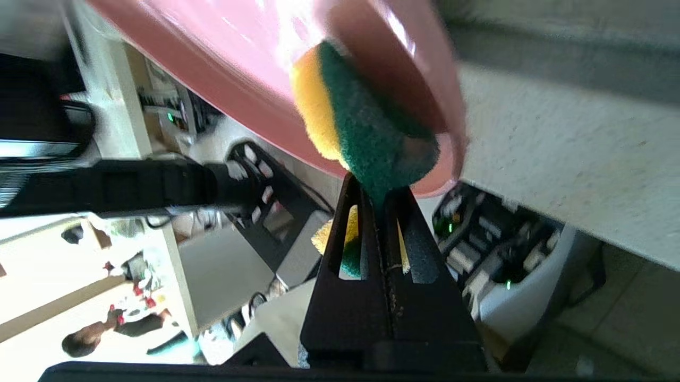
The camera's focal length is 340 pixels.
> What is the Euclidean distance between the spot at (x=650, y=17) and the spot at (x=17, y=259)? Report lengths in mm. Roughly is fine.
About 5340 mm
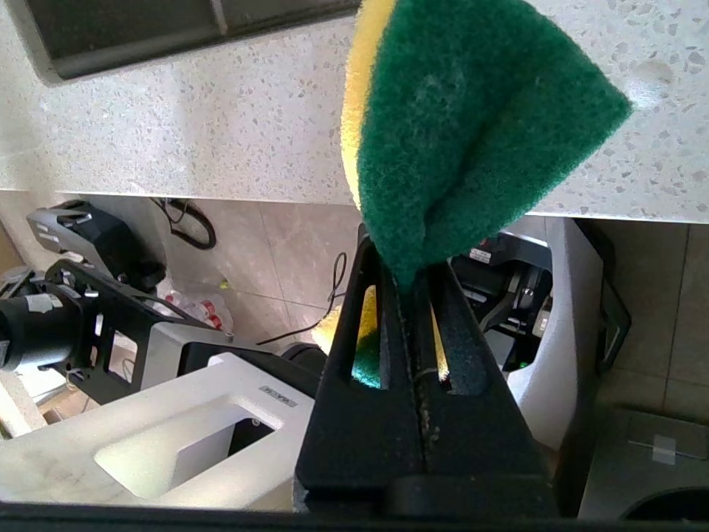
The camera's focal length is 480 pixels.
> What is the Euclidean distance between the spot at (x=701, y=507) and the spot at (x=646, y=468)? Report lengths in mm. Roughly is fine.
About 108 mm
